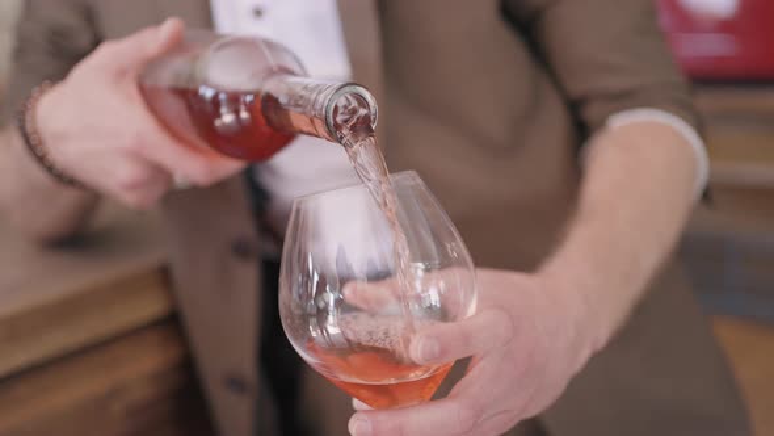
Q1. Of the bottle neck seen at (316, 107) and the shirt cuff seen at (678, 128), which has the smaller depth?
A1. the bottle neck

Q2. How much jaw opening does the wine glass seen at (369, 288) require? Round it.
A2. roughly 0.11 m

